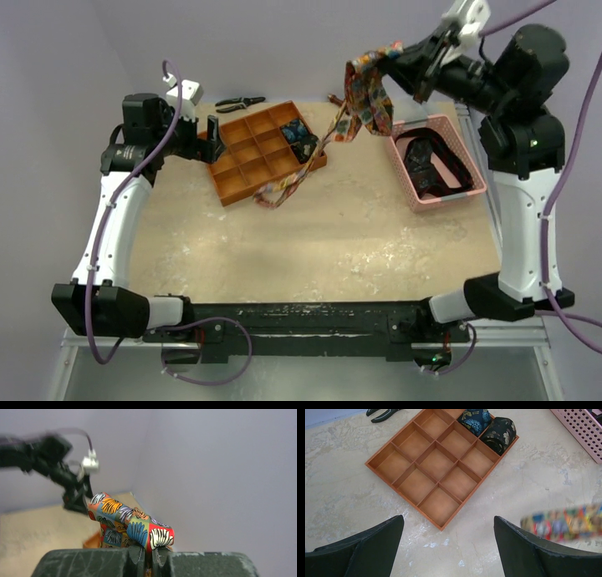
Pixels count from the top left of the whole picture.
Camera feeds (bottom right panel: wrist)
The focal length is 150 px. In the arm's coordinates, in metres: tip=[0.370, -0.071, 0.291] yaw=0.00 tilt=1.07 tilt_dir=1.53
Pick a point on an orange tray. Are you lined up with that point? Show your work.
Orange tray: pixel (435, 464)
Spot straight below the gripper: (444, 524)
Error right in the picture: about -0.029 m
Error up in the picture: about 0.173 m
Picture right, in the arm's axes = (cos(yaw), sin(yaw)) = (cos(0.00), sin(0.00)) = (1.000, 0.000)
Picture up, in the arm's axes = (-sin(yaw), cos(yaw)) = (0.000, 1.000)
Move = error right * picture right + error up * picture up = -0.029 * (1.000, 0.000) + 0.173 * (0.000, 1.000) = (-0.029, 0.173) m
New position = tip + move = (0.370, -0.071) + (-0.029, 0.173) = (0.341, 0.102) m
Distance to move = sqrt((-0.029)^2 + 0.173^2) = 0.175 m
Lined up (within 0.02 m)? 0.175 >= 0.02, so no
